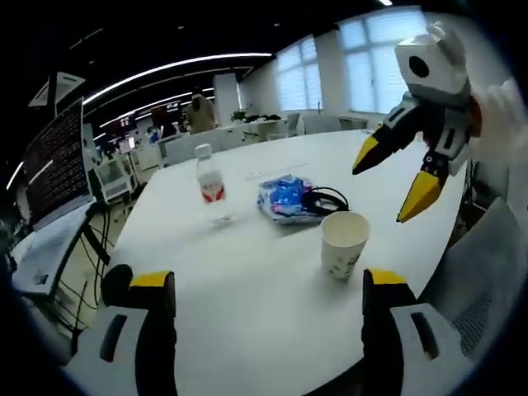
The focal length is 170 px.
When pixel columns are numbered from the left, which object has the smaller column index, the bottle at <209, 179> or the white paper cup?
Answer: the bottle
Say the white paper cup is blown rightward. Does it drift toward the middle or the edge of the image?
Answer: the edge
